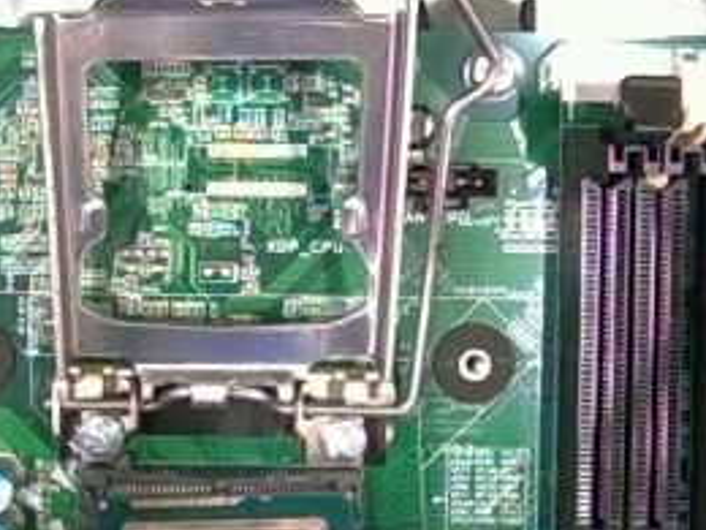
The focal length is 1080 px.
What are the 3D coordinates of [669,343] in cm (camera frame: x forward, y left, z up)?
(16.8, -4.5, -1.1)

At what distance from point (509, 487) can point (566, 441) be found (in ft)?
0.036

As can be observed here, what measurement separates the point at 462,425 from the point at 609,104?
5.2 cm

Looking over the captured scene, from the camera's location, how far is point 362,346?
0.528 feet

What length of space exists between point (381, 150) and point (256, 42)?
2.2 centimetres

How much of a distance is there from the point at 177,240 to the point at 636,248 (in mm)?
67

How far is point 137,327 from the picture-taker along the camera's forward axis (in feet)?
0.507

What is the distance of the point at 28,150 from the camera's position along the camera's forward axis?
0.155m

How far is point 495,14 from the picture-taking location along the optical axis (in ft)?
0.565

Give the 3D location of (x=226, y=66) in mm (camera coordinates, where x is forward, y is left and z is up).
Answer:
(158, 19, 30)

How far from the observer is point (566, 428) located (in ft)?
0.558

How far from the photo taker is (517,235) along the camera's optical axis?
168 mm

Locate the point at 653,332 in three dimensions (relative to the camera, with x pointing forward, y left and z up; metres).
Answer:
(0.168, -0.043, -0.010)

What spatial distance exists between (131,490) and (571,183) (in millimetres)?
79

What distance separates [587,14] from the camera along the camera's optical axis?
174 millimetres

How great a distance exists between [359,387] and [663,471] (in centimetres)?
4.6

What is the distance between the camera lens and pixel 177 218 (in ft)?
0.523

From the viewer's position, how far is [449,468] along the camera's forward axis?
0.556 ft
